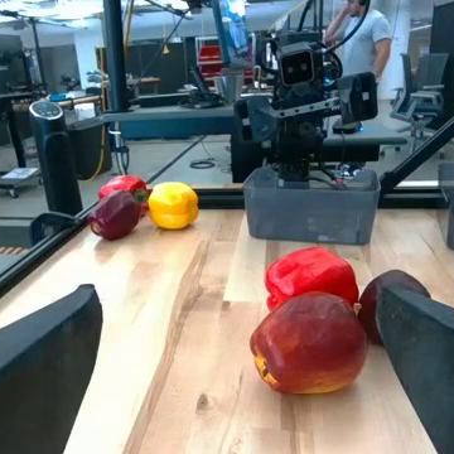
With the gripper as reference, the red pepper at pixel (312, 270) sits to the right.
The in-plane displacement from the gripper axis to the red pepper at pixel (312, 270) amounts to 3.6 inches right and 4.4 inches down.
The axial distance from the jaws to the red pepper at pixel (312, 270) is 10.1 inches.
